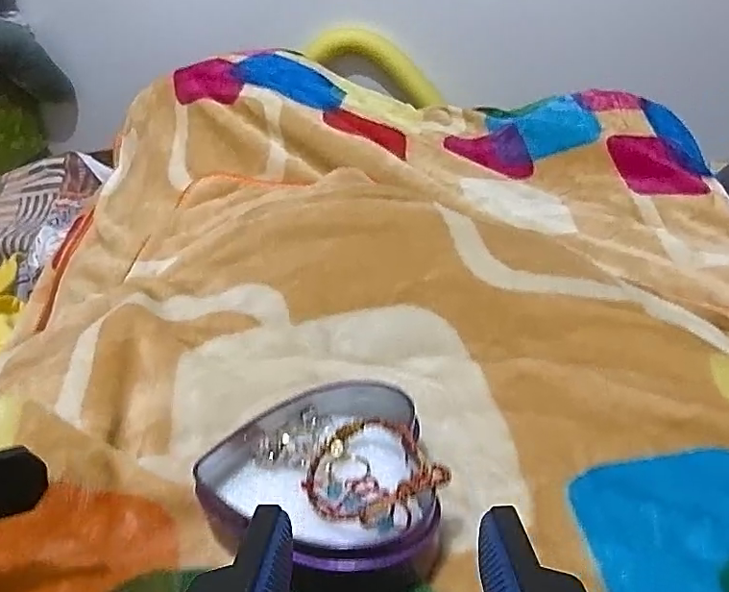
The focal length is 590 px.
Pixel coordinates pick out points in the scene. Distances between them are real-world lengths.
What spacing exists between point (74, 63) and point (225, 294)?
1.612 metres

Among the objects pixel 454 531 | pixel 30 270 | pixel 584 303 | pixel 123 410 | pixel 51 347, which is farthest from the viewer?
pixel 30 270

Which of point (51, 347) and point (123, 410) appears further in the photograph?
point (51, 347)

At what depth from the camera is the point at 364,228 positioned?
0.396 metres

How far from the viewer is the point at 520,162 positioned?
28.21 inches

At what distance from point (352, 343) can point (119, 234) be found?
1.249 feet

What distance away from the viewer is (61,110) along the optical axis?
1.681 m

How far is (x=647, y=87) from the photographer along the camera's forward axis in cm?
131.1

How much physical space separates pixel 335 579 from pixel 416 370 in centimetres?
14.1

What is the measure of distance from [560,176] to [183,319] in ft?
1.615

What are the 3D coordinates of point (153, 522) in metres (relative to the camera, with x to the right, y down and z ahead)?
(-0.096, 0.099, 0.242)

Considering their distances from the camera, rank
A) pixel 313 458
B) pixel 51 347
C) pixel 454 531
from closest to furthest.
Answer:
pixel 454 531
pixel 313 458
pixel 51 347

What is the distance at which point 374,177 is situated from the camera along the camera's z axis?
591mm

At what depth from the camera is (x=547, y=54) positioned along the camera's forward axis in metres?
1.333

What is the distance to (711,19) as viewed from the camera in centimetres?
115.6

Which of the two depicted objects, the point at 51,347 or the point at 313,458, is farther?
the point at 51,347

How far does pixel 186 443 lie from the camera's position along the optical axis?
0.286 meters

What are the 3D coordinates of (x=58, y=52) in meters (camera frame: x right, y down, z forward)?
(-0.937, -0.784, 1.558)

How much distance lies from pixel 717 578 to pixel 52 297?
63.5 cm

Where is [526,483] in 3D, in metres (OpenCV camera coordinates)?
(0.071, 0.081, 0.244)

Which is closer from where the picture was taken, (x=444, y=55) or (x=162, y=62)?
(x=444, y=55)

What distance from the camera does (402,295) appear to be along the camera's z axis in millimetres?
353

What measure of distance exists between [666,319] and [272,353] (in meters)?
0.240
